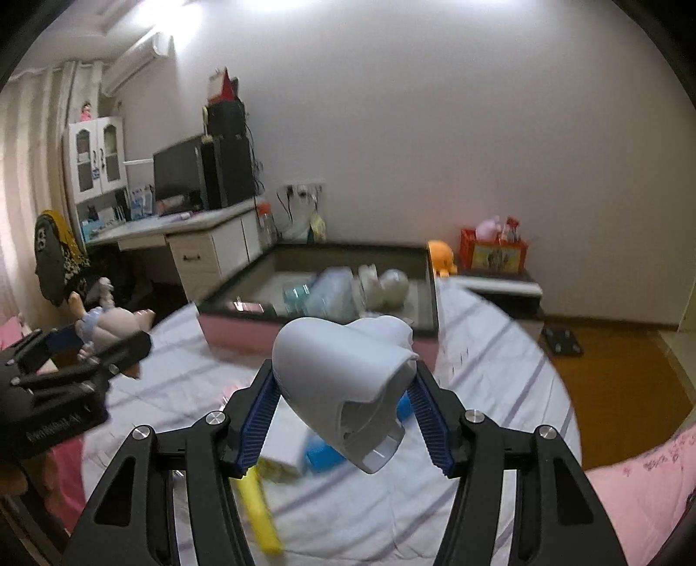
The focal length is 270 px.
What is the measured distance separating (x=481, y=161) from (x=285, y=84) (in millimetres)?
1105

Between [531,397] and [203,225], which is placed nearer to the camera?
[531,397]

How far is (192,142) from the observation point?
3.922 feet

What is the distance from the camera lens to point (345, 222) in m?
1.418

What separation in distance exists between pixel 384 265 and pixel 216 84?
1347mm

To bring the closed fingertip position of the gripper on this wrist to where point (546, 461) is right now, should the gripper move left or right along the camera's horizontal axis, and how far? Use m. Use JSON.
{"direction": "right", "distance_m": 0.055}

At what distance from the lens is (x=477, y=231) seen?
115.4 cm

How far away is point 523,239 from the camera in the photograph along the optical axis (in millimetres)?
1207

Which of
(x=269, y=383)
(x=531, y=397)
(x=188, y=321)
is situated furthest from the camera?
(x=188, y=321)

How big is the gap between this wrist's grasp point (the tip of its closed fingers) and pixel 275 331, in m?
0.160

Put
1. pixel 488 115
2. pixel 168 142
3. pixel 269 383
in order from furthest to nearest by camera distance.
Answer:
pixel 168 142
pixel 488 115
pixel 269 383

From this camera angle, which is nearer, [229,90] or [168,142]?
[229,90]

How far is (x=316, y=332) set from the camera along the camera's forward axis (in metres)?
0.097

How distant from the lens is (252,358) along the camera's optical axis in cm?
29.2

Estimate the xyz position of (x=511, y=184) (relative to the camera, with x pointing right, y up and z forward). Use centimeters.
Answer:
(87.0, 58.8, 108.7)

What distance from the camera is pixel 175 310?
1.790 meters

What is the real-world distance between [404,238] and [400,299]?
1.114 metres

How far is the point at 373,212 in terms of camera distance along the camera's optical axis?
135.6 centimetres

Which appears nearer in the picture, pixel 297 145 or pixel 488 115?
pixel 488 115

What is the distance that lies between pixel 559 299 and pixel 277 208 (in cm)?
183.5

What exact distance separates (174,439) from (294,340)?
2.21 inches

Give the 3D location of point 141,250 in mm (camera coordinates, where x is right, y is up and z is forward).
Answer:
(-1830, 437, 1919)

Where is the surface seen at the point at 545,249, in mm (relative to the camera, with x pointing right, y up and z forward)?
(1156, 283, 1186)

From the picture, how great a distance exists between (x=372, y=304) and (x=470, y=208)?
1.167 meters

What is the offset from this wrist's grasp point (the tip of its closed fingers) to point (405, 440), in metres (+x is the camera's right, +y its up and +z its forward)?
(0.050, -0.079, 0.064)

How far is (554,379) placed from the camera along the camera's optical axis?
218 mm

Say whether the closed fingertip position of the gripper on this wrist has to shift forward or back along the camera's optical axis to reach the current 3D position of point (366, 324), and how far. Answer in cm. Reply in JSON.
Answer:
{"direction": "back", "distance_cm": 2.1}
